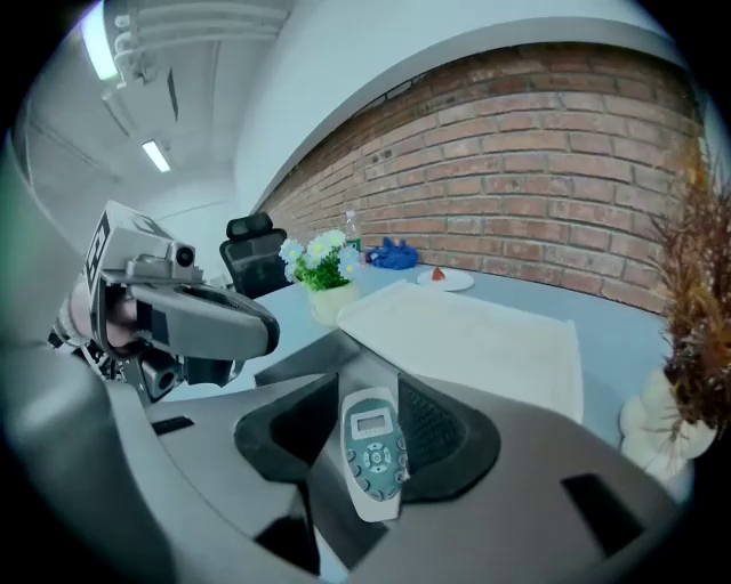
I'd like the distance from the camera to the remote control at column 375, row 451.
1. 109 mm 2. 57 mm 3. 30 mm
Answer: 1. 109 mm
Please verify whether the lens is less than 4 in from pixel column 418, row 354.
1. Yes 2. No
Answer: 2. No
